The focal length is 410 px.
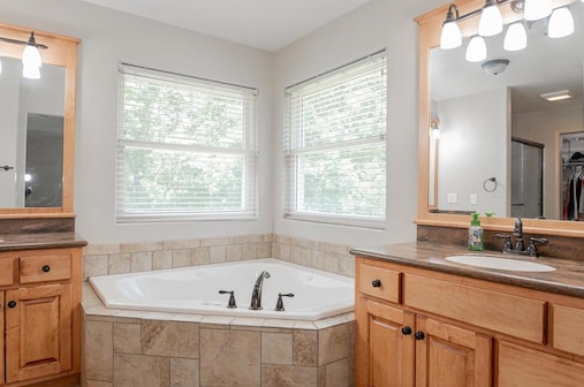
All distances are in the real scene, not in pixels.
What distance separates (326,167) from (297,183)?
389 millimetres

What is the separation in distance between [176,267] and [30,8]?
6.74ft

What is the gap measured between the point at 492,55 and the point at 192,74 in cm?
223

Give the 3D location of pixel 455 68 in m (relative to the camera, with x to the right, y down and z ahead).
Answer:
(0.95, -0.72, 2.34)

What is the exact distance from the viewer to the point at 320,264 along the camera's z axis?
3.17 m

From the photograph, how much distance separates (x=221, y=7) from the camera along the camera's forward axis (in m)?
2.92

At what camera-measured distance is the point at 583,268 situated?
1592 mm

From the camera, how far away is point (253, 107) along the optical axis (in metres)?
3.69

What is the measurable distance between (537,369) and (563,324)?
20 centimetres

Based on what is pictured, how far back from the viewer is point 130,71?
10.0 feet

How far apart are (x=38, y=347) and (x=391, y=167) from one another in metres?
2.34

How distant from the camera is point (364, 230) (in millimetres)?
2844

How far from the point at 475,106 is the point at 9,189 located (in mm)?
2928

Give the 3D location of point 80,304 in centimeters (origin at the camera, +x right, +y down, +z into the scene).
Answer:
(-124, 65, 240)

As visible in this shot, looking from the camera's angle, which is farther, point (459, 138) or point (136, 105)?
point (136, 105)

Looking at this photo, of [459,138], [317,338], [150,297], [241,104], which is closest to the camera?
[317,338]

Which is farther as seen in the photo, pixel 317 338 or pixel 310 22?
pixel 310 22

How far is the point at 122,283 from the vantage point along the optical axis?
2.75 meters

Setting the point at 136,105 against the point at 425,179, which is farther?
the point at 136,105

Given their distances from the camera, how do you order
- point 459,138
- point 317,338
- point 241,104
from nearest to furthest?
point 317,338
point 459,138
point 241,104

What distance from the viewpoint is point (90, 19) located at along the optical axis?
114 inches

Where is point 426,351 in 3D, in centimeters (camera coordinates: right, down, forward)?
(58, 69, 176)

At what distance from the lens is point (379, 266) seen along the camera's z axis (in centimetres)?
199
